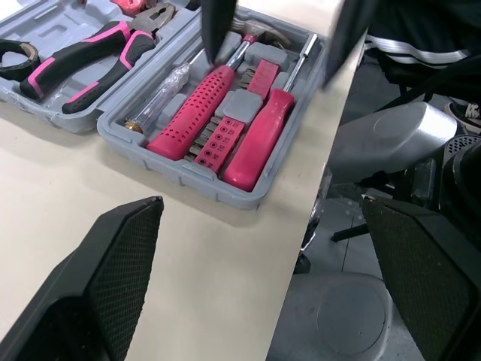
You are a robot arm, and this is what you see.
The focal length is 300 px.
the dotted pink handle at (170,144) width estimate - 0.020m
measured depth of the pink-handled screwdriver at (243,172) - 0.181m
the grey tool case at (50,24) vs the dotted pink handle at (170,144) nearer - the dotted pink handle
